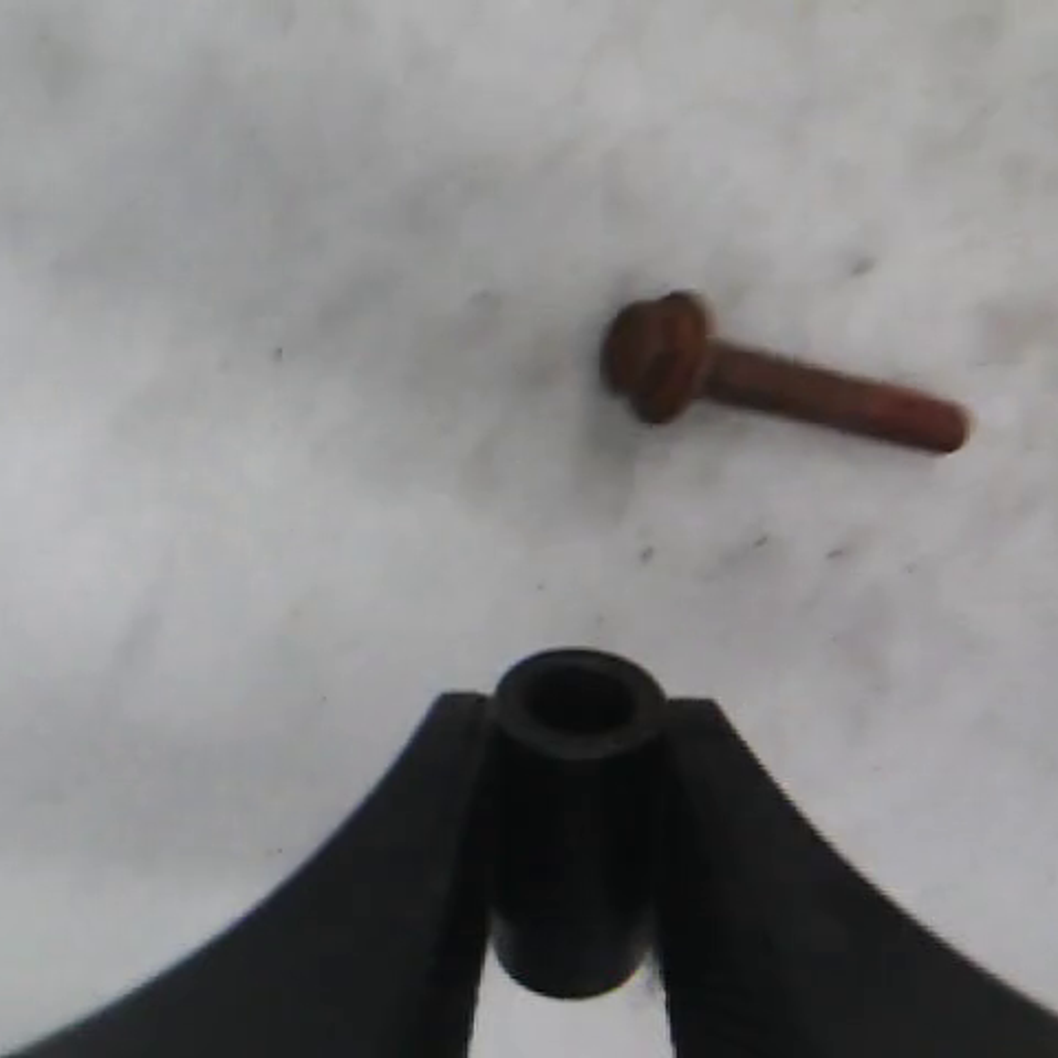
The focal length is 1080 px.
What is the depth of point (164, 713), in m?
0.16
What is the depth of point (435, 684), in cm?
17.3
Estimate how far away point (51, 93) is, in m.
0.13
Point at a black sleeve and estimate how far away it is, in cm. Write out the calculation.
Pixel: (576, 847)
Edges: (557, 997), (582, 651)
Apparent size = sqrt((582 - 557)^2 + (997 - 651)^2) = 347 px
Physical size: about 3.6 cm
Distance = focal length * physical size / apparent size = 1080 * 3.6 / 347 = 11.2 cm
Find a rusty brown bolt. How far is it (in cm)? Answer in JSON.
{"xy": [774, 386], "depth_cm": 17.6}
